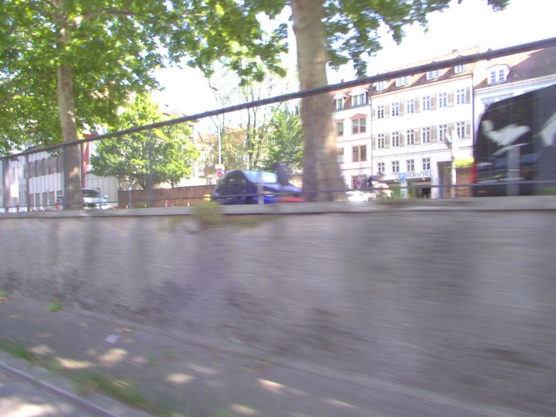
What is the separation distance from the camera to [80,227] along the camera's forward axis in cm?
504

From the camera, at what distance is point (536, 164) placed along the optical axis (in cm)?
765

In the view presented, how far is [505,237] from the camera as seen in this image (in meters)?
2.42

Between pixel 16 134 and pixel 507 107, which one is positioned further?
pixel 16 134

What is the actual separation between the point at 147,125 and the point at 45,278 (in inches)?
118

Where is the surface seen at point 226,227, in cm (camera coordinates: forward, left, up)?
(364, 52, -19)

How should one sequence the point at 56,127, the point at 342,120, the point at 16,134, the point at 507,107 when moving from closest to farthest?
1. the point at 507,107
2. the point at 342,120
3. the point at 56,127
4. the point at 16,134

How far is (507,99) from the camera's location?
2603 mm

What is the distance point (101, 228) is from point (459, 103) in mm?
4368

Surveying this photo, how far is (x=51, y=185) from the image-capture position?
18.8 feet

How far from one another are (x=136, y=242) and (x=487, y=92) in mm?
3830

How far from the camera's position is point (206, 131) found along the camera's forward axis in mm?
3928

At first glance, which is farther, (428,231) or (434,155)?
(434,155)

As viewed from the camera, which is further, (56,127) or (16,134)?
(16,134)

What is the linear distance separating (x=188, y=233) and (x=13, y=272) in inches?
166

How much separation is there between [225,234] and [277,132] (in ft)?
3.63

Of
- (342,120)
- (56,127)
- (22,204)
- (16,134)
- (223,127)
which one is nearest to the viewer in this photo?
(342,120)

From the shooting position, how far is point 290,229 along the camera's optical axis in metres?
3.27

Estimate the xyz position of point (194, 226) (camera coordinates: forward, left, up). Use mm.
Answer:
(3875, 896, -185)

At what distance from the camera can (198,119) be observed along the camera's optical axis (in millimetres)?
4059

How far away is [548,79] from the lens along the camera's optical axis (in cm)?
238

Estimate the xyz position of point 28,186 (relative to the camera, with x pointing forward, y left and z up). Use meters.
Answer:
(6.13, 4.28, 0.36)

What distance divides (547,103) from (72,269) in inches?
222
